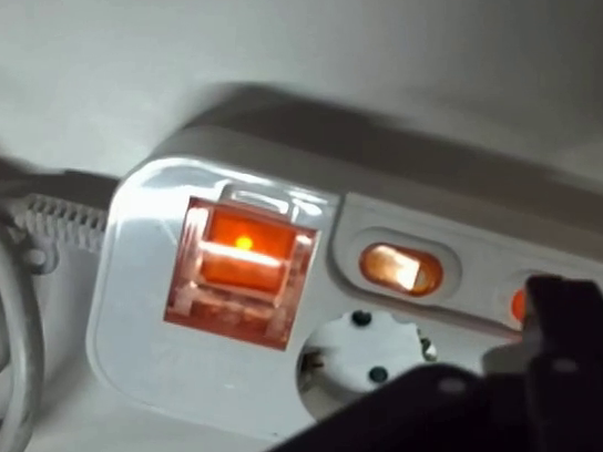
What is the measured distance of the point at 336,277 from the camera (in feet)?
0.698

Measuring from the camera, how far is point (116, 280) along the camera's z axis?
21.7cm

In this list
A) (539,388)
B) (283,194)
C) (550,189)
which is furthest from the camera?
(550,189)

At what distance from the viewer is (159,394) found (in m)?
0.226

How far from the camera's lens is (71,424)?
0.279 m

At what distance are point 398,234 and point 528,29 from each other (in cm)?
7.0

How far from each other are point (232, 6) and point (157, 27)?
22 millimetres

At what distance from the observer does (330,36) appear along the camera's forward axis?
23.0cm

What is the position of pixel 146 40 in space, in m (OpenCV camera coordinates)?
(-0.042, -0.052, 0.236)

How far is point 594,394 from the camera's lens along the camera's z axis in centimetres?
11.4

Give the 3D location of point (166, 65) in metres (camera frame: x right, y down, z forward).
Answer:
(-0.037, -0.045, 0.238)

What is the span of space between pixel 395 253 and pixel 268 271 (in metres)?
0.033

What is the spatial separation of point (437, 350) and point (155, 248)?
0.079m

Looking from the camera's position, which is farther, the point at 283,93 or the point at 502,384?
the point at 283,93

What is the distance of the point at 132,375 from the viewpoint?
0.736 ft

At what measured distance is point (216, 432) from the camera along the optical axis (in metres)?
0.275

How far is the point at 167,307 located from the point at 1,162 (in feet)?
0.244

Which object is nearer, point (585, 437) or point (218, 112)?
point (585, 437)

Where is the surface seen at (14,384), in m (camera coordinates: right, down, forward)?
(-0.078, 0.044, 0.237)

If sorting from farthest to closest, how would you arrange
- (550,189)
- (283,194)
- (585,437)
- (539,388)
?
(550,189) → (283,194) → (539,388) → (585,437)

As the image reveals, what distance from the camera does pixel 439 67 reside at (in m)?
0.229

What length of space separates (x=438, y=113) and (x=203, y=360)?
3.75 inches

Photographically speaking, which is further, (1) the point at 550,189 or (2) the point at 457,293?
(1) the point at 550,189
